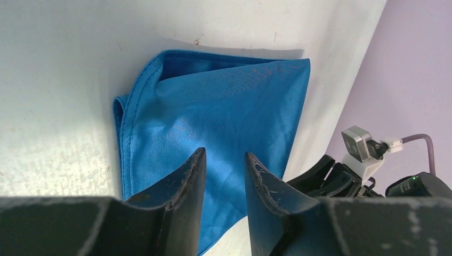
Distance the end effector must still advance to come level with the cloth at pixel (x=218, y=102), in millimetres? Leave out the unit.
56

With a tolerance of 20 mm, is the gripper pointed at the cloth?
Yes

